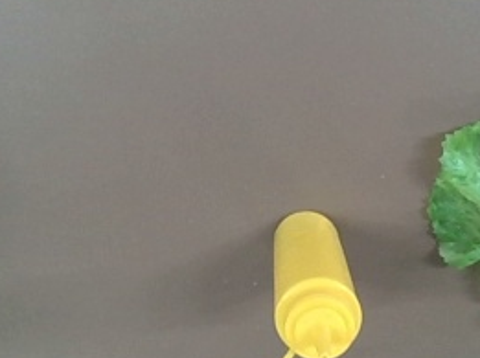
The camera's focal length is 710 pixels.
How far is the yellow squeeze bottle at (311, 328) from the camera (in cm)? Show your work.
Real span ~ 4.4 cm
Endpoints: (274, 320), (354, 338)
Span in the image = sqrt((354 - 274)**2 + (338 - 320)**2) = 82 px
Depth = focal length * real span / span in the image = 710 * 4.4 / 82 = 38.1 cm
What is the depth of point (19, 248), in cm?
53.1
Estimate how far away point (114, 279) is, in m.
0.54
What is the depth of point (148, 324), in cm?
54.4
